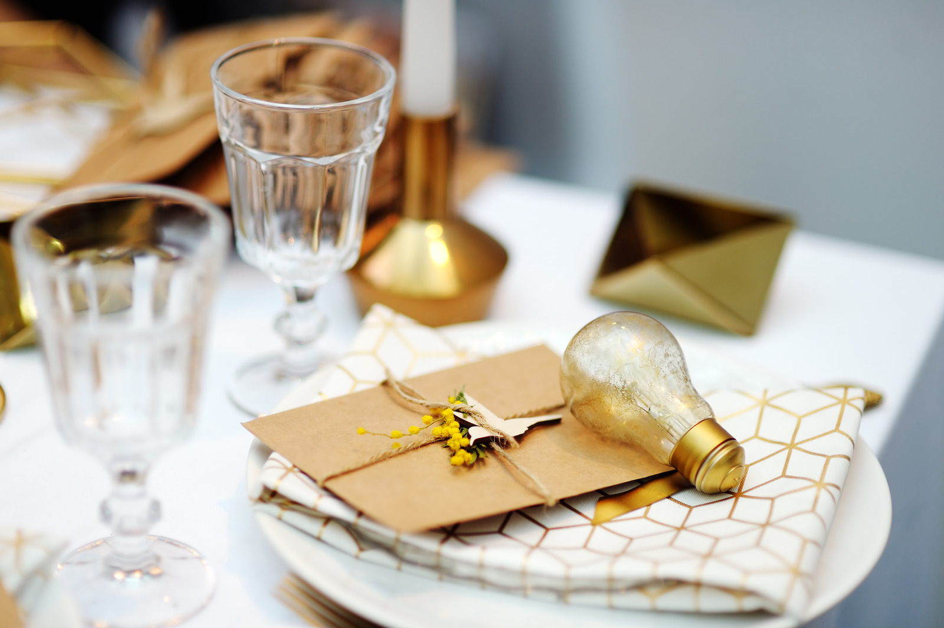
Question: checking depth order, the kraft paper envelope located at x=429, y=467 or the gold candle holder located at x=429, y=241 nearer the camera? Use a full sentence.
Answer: Of the kraft paper envelope located at x=429, y=467 and the gold candle holder located at x=429, y=241, the camera is closer to the kraft paper envelope.

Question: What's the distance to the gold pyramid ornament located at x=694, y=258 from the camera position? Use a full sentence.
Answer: In this image, the depth of the gold pyramid ornament located at x=694, y=258 is roughly 738 millimetres.

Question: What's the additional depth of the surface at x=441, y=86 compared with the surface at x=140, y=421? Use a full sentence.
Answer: From the camera, the surface at x=441, y=86 is more distant than the surface at x=140, y=421 by 199 millimetres.

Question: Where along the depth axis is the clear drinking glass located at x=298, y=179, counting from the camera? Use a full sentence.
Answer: The camera is separated from the clear drinking glass located at x=298, y=179 by 601 millimetres.

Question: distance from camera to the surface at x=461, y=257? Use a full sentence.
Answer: From the lens, the surface at x=461, y=257 is about 691 millimetres away.

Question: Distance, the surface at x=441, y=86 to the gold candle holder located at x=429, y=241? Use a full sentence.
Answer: In the real scene, the surface at x=441, y=86 and the gold candle holder located at x=429, y=241 are separated by 82 millimetres, point to point.

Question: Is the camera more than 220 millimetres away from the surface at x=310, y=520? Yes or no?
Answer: yes

